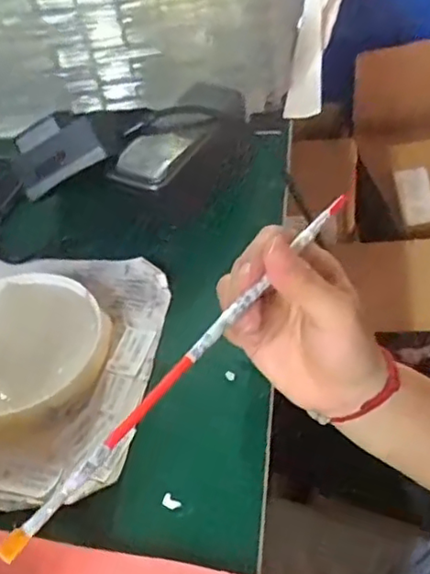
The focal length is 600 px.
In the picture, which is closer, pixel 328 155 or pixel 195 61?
pixel 195 61

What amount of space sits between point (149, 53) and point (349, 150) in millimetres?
692

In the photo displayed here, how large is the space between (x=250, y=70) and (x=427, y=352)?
56.1cm

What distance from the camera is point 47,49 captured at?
534 mm

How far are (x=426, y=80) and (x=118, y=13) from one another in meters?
1.094

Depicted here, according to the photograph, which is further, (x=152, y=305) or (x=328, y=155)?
(x=328, y=155)

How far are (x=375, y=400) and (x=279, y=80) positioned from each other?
0.335 metres

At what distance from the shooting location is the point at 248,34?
537mm

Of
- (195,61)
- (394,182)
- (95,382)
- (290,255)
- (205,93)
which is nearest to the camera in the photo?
(290,255)

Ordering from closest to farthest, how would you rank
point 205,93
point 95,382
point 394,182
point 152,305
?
1. point 95,382
2. point 152,305
3. point 205,93
4. point 394,182

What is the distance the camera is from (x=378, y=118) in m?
1.559

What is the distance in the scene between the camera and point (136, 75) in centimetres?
55.4

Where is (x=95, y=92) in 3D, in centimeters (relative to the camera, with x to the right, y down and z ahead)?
(-10.9, -17.0, 56.0)

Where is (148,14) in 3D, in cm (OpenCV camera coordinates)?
(-5.5, -21.5, 51.8)

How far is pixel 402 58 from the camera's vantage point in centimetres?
135.4

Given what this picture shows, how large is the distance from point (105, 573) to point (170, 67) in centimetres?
42.8

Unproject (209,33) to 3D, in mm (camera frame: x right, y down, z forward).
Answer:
(-7, -206, 534)

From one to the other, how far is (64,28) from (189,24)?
10.3cm

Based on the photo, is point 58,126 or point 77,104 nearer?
point 58,126

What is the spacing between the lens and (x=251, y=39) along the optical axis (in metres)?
0.541

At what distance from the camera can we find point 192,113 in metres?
0.490

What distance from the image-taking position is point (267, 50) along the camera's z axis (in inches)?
21.69

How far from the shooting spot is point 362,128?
5.169 feet
